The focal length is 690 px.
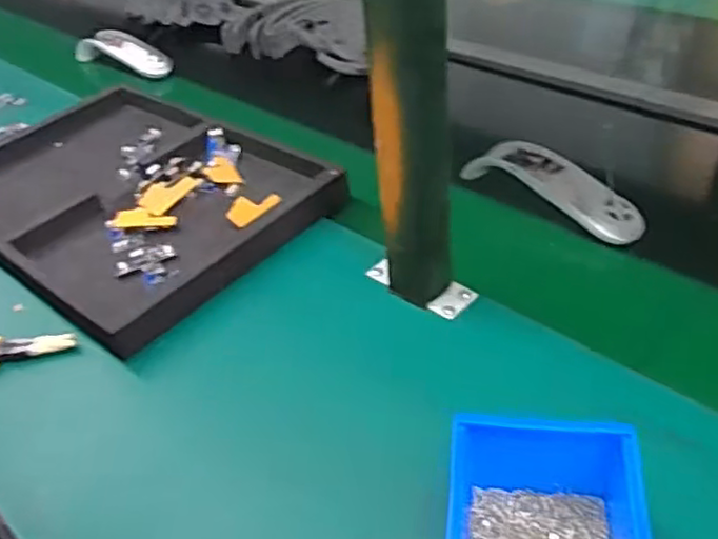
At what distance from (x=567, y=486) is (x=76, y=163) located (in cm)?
67.3

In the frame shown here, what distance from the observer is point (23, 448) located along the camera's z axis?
0.53 m

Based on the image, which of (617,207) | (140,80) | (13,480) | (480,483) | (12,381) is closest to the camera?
(480,483)

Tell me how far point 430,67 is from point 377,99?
0.146ft

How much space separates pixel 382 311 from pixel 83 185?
40.6 cm

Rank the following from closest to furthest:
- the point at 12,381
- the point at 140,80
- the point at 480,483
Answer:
the point at 480,483 < the point at 12,381 < the point at 140,80

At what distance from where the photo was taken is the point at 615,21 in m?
1.73

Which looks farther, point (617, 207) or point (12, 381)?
point (617, 207)

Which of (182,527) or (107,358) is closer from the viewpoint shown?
(182,527)

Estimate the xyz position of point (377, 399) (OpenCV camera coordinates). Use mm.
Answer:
(15, 108, 572)

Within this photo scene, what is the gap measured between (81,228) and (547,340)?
19.07 inches

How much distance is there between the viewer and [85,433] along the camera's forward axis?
21.68 inches

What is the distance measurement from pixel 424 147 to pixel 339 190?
21.5 centimetres

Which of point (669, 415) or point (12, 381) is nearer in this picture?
point (669, 415)

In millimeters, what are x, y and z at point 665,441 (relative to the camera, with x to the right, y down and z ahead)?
(231, 130, 519)

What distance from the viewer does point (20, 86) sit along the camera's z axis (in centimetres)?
107.2

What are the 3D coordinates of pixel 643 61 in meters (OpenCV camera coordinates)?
(0.735, -0.537, 1.782)

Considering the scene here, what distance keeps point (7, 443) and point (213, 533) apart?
17.8cm

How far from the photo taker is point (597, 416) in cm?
54.1

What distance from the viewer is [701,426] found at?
1.673 feet

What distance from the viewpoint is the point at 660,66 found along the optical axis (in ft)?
5.88

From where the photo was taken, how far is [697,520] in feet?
1.63

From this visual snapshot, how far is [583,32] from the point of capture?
1809 mm
